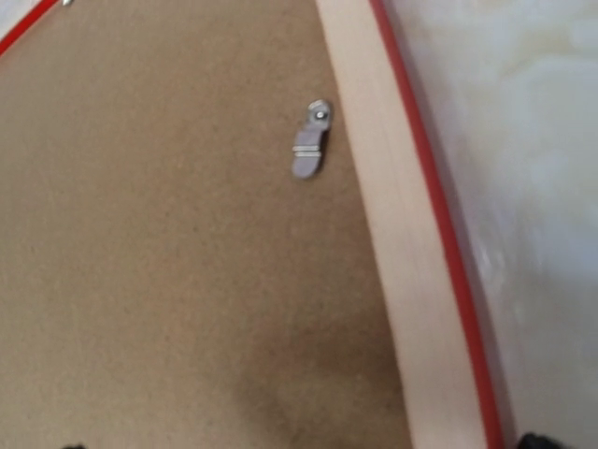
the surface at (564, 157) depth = 0.11 m
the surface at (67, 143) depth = 0.22 m
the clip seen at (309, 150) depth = 0.14 m
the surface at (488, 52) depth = 0.12 m
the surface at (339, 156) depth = 0.14 m
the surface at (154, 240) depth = 0.17 m
